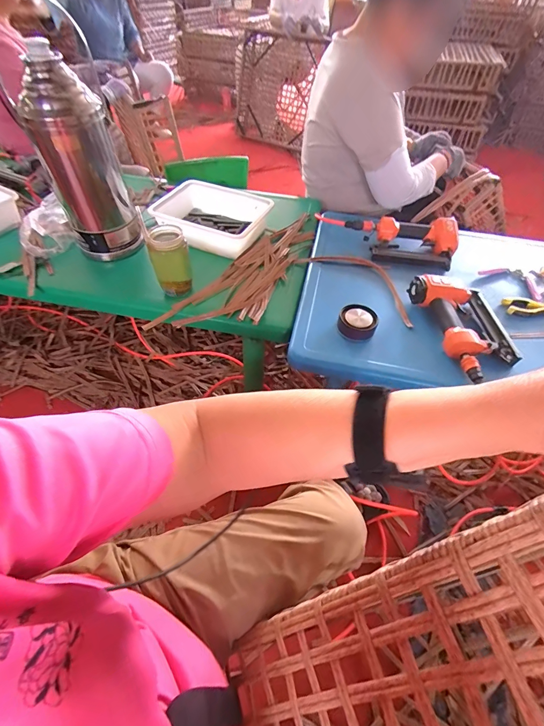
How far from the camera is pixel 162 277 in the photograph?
27.67 inches

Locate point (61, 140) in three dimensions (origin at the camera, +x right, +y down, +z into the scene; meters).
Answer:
(-0.355, -0.374, 0.580)

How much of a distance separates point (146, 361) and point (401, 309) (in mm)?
809

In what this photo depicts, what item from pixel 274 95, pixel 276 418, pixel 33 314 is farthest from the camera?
pixel 274 95

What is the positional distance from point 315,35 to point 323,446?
268.3cm

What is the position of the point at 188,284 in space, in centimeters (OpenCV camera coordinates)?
(-18.2, -16.9, 74.4)

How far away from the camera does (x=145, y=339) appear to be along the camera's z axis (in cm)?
121.2

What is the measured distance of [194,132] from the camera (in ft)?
6.63

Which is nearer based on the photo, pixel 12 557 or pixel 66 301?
pixel 12 557

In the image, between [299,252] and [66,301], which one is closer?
[66,301]

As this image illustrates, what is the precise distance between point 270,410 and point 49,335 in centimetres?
116.8

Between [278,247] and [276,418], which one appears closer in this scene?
[276,418]

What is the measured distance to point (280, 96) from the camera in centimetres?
219.2

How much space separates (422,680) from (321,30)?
2.84 metres

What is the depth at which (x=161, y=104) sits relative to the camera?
1.10 m

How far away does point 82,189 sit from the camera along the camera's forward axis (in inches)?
32.00

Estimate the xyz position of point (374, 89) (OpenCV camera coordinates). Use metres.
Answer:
(0.245, -0.653, 0.821)

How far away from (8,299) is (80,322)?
0.23 m

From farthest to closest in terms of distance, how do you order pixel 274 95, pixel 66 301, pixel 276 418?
pixel 274 95, pixel 66 301, pixel 276 418

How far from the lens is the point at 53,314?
1193 mm

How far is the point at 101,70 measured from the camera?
107.0 centimetres

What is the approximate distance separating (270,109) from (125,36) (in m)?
0.89

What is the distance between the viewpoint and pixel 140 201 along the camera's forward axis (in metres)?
0.93
